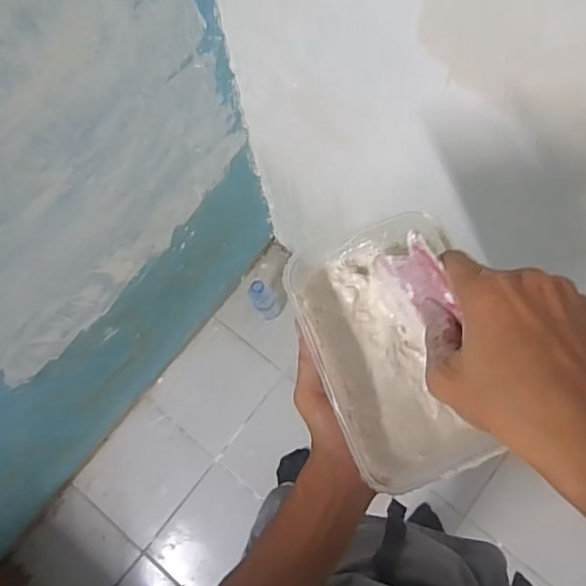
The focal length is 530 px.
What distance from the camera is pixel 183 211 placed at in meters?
1.060

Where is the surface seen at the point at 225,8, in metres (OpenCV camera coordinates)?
(-0.093, -0.392, 0.734)

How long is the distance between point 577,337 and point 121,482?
4.900ft

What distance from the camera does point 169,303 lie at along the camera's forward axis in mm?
1287

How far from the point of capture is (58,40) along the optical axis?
0.563 m

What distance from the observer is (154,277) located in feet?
3.722

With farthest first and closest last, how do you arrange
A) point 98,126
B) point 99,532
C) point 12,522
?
point 99,532
point 12,522
point 98,126

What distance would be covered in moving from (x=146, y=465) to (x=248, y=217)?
2.527 feet

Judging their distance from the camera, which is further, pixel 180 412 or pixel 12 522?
pixel 180 412

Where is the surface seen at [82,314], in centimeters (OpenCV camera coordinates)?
(-39.1, 4.1, 99.1)

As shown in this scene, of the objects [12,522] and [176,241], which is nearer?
[176,241]

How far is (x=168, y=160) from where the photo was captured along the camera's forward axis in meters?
0.897

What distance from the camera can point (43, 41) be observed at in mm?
549

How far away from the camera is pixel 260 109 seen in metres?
0.951

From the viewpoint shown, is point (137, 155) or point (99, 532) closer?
point (137, 155)

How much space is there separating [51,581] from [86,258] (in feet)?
3.192

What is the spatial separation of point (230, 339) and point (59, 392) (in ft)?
1.920

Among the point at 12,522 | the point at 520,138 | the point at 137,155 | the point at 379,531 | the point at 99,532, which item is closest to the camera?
the point at 520,138

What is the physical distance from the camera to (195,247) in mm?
1198

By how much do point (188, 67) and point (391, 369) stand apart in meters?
0.582

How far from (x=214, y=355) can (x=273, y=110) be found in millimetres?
870

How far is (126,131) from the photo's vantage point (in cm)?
74.3

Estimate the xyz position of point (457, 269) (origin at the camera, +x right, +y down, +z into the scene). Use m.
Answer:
(0.086, -0.012, 0.278)
